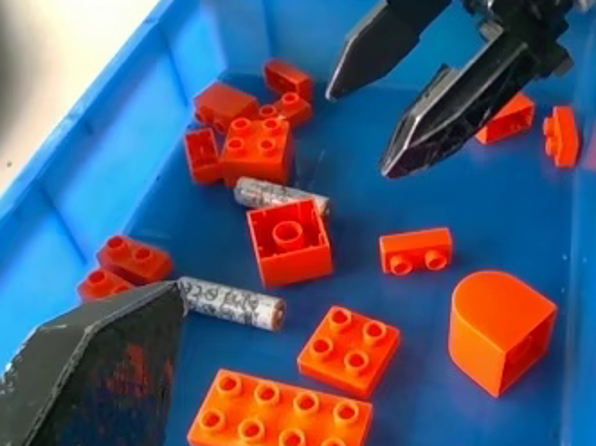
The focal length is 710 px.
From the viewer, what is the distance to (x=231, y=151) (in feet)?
1.070

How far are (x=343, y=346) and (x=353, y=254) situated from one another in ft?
0.170

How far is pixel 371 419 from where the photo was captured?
24.6 centimetres

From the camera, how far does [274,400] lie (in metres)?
0.245

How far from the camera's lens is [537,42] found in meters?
0.256

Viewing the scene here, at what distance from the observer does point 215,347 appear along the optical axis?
277 mm

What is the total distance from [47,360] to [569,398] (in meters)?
0.207

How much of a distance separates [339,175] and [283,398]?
4.82 inches

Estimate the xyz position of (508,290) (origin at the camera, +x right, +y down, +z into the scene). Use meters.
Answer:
(0.073, 0.024, 0.239)

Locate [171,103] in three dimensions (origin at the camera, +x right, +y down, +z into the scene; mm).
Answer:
(-60, -58, 357)

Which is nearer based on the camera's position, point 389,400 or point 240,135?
point 389,400

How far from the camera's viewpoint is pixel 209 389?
0.832 feet

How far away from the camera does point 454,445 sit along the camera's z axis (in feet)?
0.766

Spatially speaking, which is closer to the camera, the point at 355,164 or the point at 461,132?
the point at 461,132

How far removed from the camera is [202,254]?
0.310 meters

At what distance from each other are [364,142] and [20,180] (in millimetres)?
156

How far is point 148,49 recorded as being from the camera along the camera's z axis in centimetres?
33.8

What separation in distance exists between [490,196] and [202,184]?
0.436ft

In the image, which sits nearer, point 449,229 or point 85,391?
point 85,391

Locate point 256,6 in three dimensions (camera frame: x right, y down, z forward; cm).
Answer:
(-2.0, -10.9, 36.9)

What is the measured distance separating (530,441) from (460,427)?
24 millimetres

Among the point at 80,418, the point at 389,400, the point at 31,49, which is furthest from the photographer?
the point at 31,49

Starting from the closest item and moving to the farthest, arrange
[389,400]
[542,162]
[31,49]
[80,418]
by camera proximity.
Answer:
[80,418] → [389,400] → [542,162] → [31,49]
